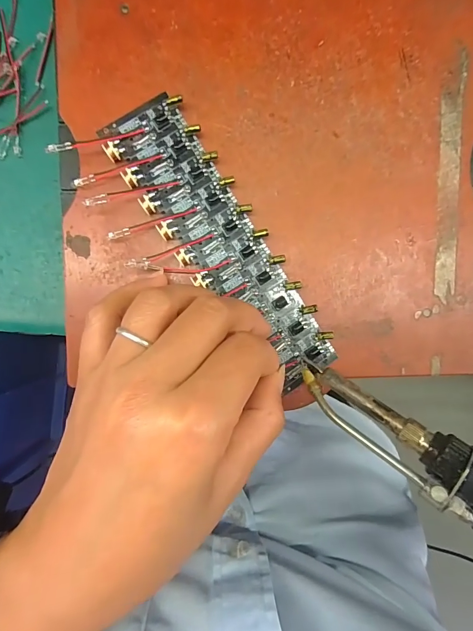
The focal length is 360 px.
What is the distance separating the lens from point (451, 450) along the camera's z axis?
5.83 inches

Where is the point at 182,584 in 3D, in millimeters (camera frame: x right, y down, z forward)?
(-30, 149, 200)

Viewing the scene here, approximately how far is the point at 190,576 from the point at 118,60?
28.1 cm

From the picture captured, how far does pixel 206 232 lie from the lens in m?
0.188

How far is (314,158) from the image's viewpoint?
0.194 metres

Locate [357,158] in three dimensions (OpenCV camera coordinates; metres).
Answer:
(0.066, -0.085, 0.196)

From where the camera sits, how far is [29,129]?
218mm

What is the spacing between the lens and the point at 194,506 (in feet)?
0.406

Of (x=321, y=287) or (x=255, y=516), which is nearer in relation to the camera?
(x=321, y=287)

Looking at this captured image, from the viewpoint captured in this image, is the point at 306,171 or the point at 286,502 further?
the point at 286,502

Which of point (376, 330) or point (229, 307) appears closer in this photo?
point (229, 307)

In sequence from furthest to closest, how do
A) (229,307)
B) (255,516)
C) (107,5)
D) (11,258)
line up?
(255,516), (11,258), (107,5), (229,307)

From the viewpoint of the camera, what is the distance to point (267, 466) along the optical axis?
29.5 centimetres

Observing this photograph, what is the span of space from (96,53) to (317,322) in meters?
0.180

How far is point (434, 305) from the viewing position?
201mm

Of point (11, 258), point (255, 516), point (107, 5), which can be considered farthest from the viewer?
point (255, 516)

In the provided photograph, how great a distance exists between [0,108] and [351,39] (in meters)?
0.205

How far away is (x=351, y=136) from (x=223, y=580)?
0.830 feet

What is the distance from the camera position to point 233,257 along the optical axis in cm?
18.9

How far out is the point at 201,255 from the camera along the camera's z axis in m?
0.187

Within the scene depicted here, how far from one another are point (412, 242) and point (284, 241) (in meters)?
0.071

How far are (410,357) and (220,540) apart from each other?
0.160 meters

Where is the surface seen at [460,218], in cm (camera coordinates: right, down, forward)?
(12.4, -5.4, 20.0)
